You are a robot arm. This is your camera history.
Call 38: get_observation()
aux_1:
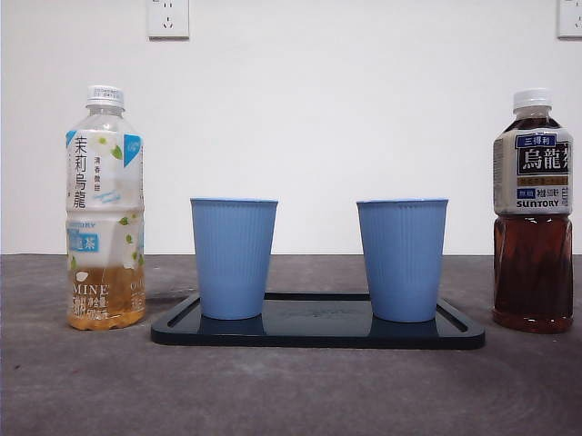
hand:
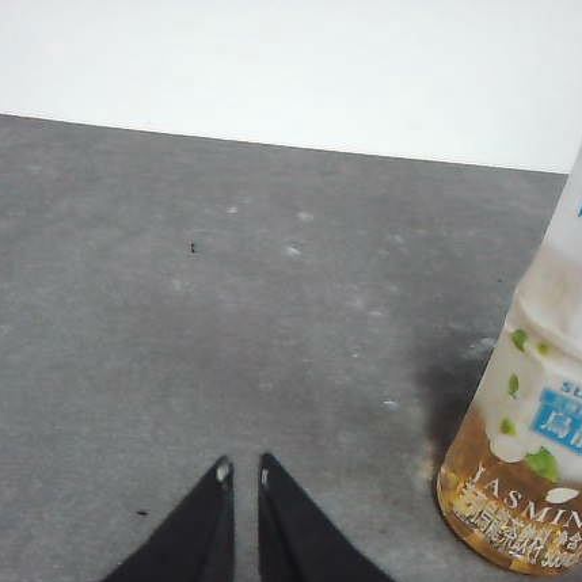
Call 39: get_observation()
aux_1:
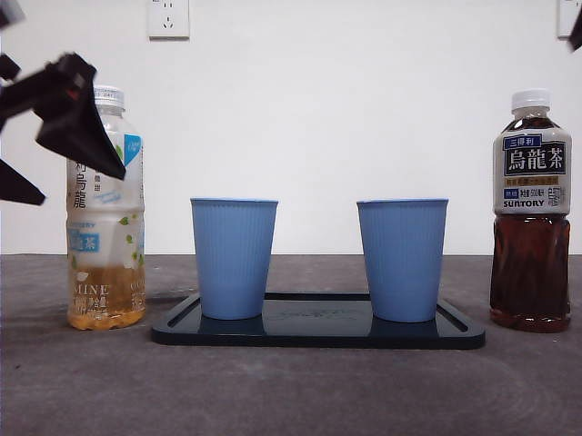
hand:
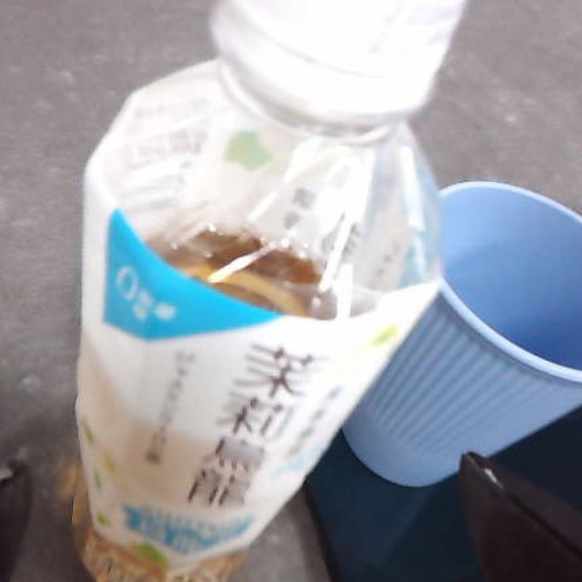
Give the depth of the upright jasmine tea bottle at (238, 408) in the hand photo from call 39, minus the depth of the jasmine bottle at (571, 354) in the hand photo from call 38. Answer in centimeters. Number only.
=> -9.5
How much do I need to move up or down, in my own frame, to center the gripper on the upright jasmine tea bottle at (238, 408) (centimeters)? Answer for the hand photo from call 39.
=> 2.2 up
